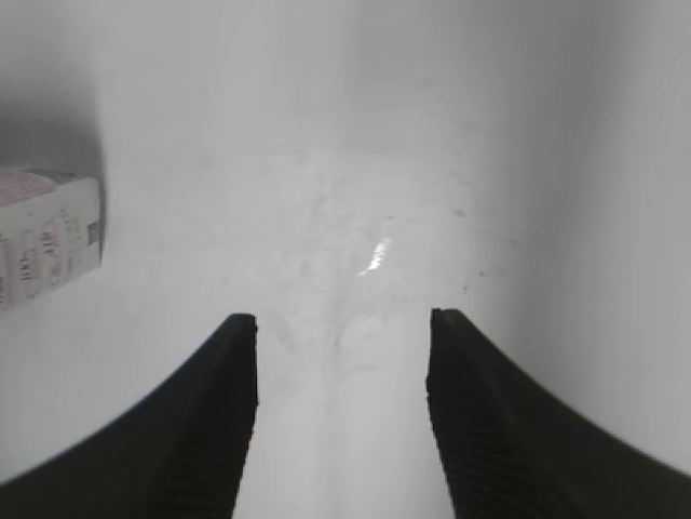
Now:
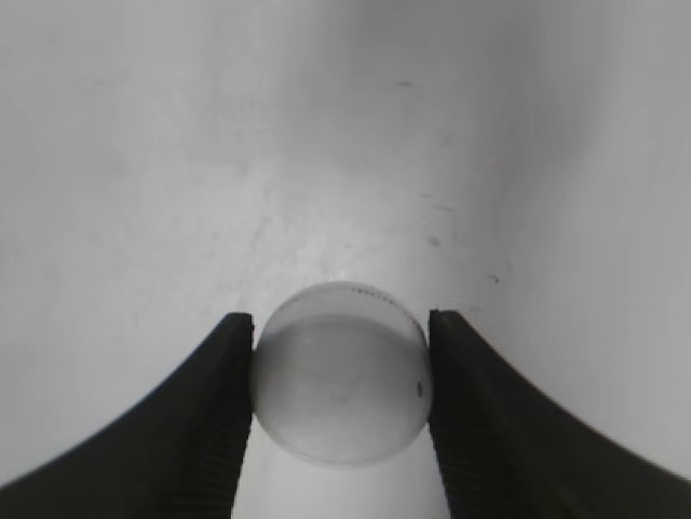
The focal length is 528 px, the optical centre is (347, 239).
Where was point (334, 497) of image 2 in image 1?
[384, 436]
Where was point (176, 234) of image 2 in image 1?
[251, 212]
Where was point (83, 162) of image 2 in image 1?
[181, 158]
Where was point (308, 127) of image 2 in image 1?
[352, 121]
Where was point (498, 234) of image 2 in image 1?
[515, 203]
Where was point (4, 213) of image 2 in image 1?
[123, 200]
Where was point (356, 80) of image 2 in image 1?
[390, 81]
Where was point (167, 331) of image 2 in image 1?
[246, 292]
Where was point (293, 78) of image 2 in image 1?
[339, 83]
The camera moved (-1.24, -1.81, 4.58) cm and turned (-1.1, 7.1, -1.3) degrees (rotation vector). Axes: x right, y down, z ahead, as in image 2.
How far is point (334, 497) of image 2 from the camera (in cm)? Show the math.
In image 1: (384, 436)
Lens distortion: small
Corrected for the turn = (384, 436) rotated by (1.1, -7.1, 1.3) degrees = (314, 424)
Shift in y = 424 - 497 = -73 px
Pixels from centre = 424 - 239 = 185 px
Depth = (focal length * move down - pixels from centre * move ahead) / shift = (528 * (-1.81) - 185 * 4.58) / (-73) = (-955.68 - 847.3) / (-73) = -1802.98 / (-73) = 24.7 cm
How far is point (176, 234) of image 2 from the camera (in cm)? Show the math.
In image 1: (251, 212)
Lens distortion: small
Corrected for the turn = (251, 212) rotated by (1.1, -7.1, 1.3) degrees = (182, 198)
Shift in y = 198 - 234 = -36 px
Pixels from centre = 198 - 239 = -41 px
Depth = (focal length * move down - pixels from centre * move ahead) / shift = (528 * (-1.81) - (-41) * 4.58) / (-36) = (-955.68 - (-187.78)) / (-36) = -767.9 / (-36) = 21.3 cm
